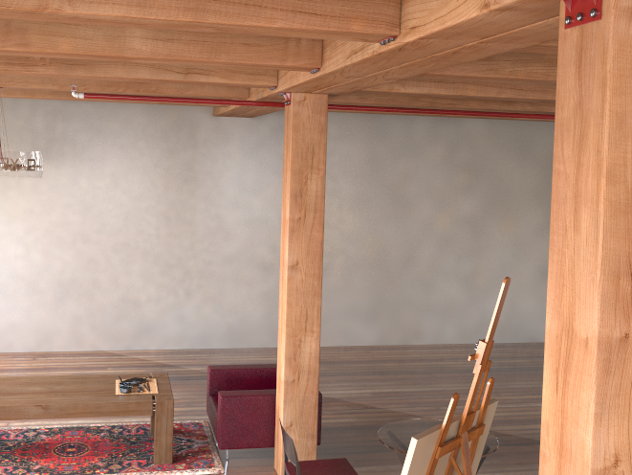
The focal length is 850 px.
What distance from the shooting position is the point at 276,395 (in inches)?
277

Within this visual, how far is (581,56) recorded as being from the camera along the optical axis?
2452mm

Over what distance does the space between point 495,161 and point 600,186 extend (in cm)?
988

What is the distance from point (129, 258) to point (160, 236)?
1.58 ft

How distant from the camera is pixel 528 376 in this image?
1043 centimetres

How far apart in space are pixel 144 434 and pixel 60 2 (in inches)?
206

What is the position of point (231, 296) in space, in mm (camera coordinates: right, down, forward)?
(-1125, 783, 11363)

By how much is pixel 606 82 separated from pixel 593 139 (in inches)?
6.4

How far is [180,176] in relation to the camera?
11.0 meters

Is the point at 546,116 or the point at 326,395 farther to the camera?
the point at 326,395

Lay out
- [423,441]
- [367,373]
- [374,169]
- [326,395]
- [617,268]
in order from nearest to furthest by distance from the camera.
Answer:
[617,268]
[423,441]
[326,395]
[367,373]
[374,169]

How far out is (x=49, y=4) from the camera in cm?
334

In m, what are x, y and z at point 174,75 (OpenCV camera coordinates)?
(-1.07, -1.22, 6.34)

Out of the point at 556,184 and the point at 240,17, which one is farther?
the point at 240,17

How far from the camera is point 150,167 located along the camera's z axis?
10949 millimetres

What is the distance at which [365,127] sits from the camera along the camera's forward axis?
11.6m

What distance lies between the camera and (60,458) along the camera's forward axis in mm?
7124

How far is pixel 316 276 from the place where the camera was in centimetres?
675

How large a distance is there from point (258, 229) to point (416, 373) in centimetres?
282

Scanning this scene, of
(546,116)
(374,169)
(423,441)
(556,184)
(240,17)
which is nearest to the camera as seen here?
(556,184)

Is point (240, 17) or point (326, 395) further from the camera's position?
point (326, 395)

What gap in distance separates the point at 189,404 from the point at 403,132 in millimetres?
4955

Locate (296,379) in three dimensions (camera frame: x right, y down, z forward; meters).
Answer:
(-0.15, 1.13, 6.79)
